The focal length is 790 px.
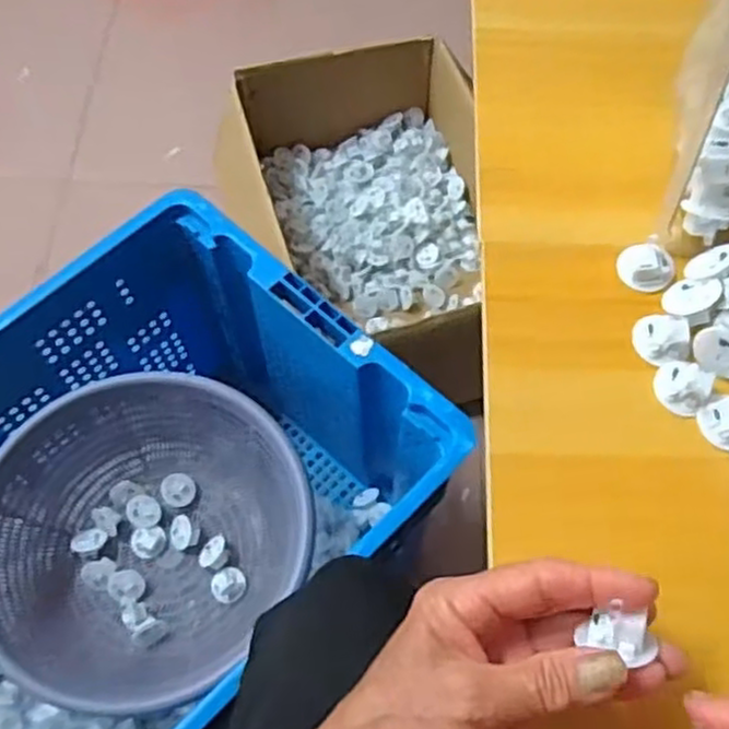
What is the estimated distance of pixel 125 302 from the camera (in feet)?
2.687

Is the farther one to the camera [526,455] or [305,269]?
[305,269]

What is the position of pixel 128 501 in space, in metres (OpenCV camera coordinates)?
(-0.233, 0.136, 0.798)

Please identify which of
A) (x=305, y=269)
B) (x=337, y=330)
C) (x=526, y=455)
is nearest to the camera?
(x=526, y=455)

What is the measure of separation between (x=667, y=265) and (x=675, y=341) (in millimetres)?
54

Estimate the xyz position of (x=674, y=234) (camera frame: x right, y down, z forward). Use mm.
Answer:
(187, -78, 463)

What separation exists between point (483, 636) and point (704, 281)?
0.813 ft

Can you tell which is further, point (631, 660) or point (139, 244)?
point (139, 244)

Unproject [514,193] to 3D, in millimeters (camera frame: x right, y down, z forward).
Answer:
(96, -108, 499)

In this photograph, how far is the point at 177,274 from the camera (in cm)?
86.8

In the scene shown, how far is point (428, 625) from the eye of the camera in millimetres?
310

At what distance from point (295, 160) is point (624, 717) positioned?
0.981 m

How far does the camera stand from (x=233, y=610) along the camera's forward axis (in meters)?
0.772

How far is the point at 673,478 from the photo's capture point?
410mm

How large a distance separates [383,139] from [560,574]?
38.23 inches

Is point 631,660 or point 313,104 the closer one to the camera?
point 631,660

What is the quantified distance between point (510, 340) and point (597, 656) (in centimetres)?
20.1

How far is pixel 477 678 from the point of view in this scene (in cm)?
28.6

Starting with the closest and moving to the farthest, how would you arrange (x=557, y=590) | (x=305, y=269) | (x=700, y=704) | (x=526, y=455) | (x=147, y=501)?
(x=700, y=704), (x=557, y=590), (x=526, y=455), (x=147, y=501), (x=305, y=269)

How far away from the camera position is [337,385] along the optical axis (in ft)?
2.519

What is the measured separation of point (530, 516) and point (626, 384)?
0.095 m

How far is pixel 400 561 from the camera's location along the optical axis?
0.700 meters

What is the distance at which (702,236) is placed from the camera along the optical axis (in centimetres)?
45.4
